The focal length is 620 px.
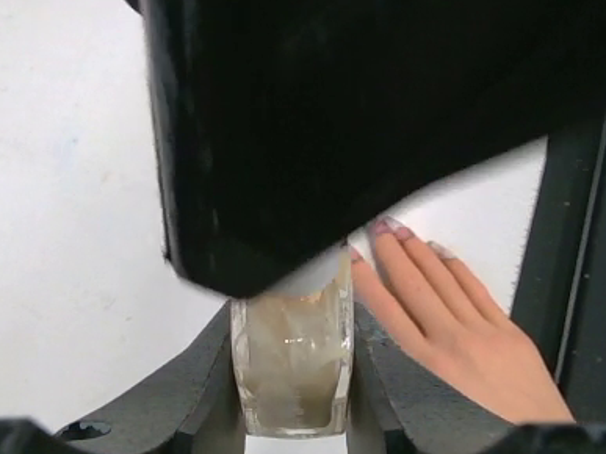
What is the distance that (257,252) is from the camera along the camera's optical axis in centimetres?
6.8

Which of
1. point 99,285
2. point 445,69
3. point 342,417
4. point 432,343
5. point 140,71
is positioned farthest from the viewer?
point 140,71

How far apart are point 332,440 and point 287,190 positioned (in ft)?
0.97

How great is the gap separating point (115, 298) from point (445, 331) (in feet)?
0.64

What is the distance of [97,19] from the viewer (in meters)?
0.45

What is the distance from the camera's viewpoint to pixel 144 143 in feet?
1.35

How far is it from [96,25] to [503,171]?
0.31 m

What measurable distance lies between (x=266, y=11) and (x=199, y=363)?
69 millimetres

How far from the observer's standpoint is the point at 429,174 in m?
0.06

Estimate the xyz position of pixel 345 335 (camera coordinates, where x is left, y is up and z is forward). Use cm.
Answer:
(-0.7, -1.9, 10.5)

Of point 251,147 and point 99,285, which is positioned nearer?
point 251,147

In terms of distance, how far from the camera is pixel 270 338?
0.10m

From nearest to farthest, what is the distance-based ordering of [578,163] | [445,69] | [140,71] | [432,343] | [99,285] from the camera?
[445,69] < [432,343] < [99,285] < [578,163] < [140,71]

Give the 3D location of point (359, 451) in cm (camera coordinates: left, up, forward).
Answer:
(-1.0, -3.9, 10.6)

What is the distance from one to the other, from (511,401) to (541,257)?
111 mm

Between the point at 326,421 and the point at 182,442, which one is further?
the point at 326,421

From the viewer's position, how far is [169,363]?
0.338 feet

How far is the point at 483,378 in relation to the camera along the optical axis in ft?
1.02

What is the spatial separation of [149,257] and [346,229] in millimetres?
326

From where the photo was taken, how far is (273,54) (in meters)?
0.05

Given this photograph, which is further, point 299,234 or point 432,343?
point 432,343

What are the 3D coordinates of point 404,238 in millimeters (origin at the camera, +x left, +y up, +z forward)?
(-61, -7, 369)

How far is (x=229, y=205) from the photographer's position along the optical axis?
0.06 meters
